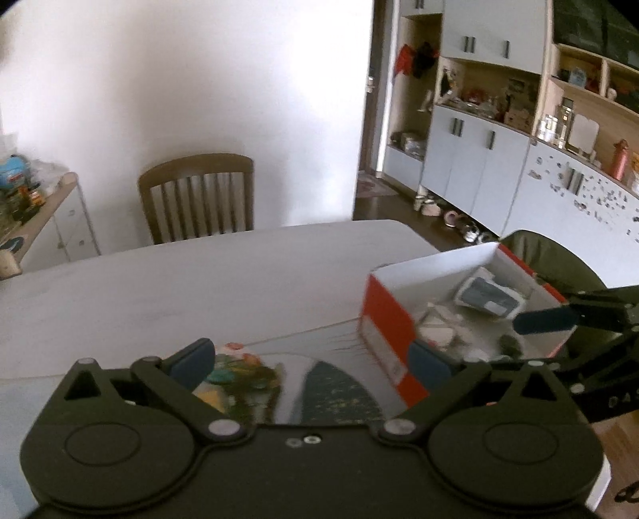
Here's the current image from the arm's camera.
[INFO] real distance the spot at pixel (471, 94) to the spot at pixel (210, 59): 2239 millimetres.
[INFO] the spot at pixel (399, 250) vs the spot at pixel (365, 382) closest: The spot at pixel (365, 382).
[INFO] the spot at pixel (471, 94) camera distance: 1996 millimetres.
[INFO] true distance the spot at pixel (365, 382) to the spot at pixel (88, 363): 314 millimetres.
